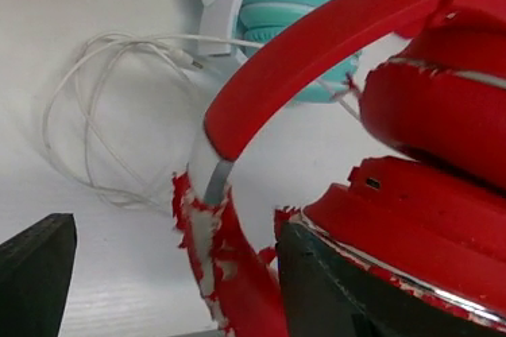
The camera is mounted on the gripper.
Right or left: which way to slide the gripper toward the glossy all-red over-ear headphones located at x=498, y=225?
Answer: right
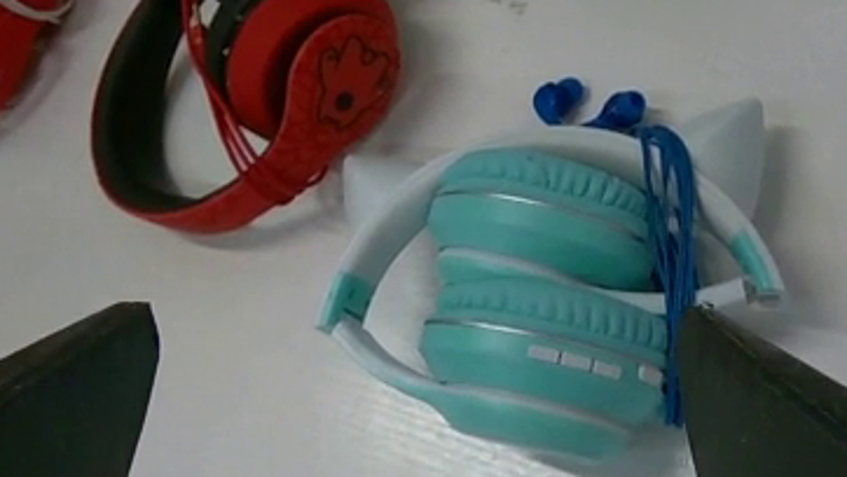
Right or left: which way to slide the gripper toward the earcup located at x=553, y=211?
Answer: right
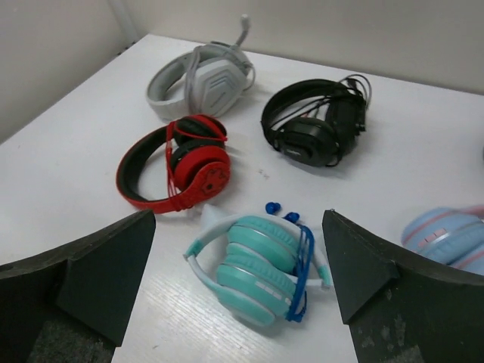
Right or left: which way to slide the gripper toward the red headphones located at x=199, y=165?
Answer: left
